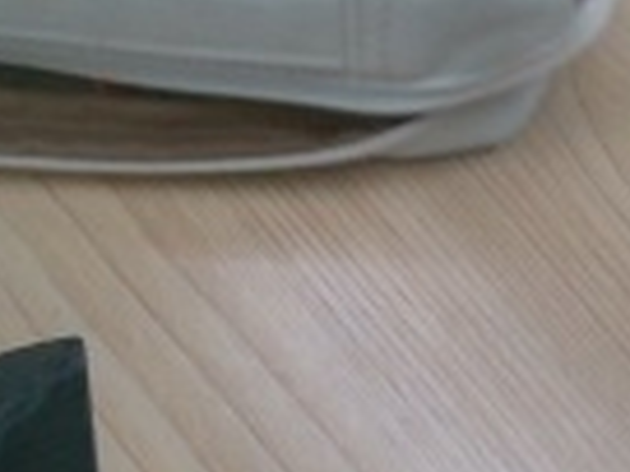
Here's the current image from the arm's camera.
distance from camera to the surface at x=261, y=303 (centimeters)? 20.7 cm.
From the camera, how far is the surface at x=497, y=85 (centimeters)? Roughly 20.8 cm from the viewpoint.
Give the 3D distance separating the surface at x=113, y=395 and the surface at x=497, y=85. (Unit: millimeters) approx 99 mm
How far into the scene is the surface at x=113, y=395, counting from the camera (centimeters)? That's 19.8 cm.
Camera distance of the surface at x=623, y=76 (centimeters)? Maybe 23.6 cm.
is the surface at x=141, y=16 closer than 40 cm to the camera yes
